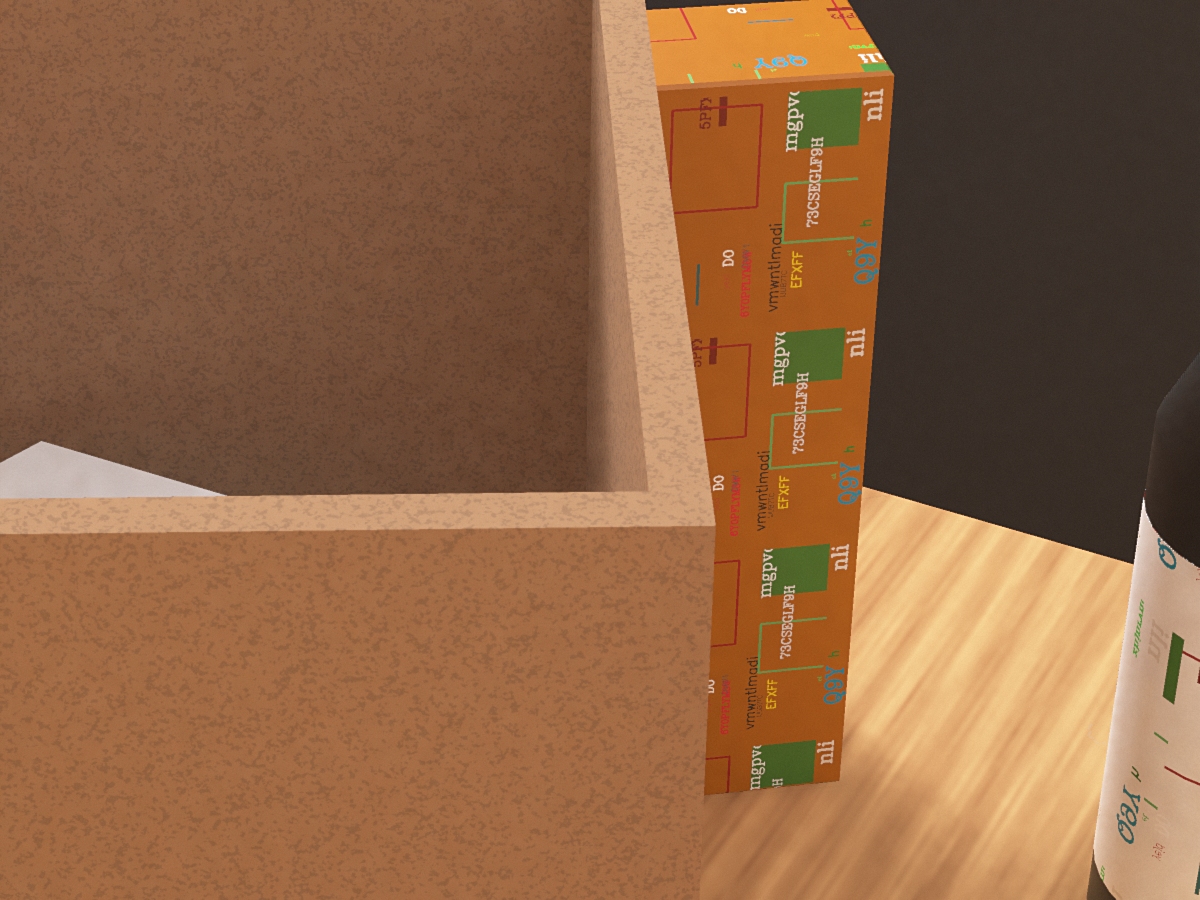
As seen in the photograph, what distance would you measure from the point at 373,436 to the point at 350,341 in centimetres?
2.3

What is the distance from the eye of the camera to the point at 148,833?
0.374m

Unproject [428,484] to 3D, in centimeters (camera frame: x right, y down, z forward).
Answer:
(-3.6, 0.7, 57.5)

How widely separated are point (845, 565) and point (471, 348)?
0.110m

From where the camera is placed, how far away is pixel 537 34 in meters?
0.521

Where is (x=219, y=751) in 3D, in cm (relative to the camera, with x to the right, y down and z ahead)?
(-5.0, 4.0, 36.7)

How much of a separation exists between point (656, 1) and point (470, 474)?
0.550 m

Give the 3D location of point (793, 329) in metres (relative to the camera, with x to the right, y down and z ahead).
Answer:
(0.041, -0.025, 0.581)

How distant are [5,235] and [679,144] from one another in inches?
5.26

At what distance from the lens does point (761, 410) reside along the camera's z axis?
0.591 metres

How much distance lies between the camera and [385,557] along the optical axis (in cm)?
35.1

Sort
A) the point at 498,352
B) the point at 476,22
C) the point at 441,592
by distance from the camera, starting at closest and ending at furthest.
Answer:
the point at 441,592 → the point at 476,22 → the point at 498,352

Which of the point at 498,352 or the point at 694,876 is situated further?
the point at 498,352

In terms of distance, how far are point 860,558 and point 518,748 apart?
1.212 ft

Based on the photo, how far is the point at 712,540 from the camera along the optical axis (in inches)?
13.84

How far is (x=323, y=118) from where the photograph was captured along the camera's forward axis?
529mm

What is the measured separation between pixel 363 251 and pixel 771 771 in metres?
0.175

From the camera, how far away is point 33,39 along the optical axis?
518mm

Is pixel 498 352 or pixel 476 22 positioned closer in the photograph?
pixel 476 22

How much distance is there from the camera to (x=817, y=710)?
638 millimetres

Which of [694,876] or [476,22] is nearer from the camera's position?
[694,876]

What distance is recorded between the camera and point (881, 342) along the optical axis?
3.670 ft

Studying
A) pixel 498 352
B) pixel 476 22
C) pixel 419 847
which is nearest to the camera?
pixel 419 847
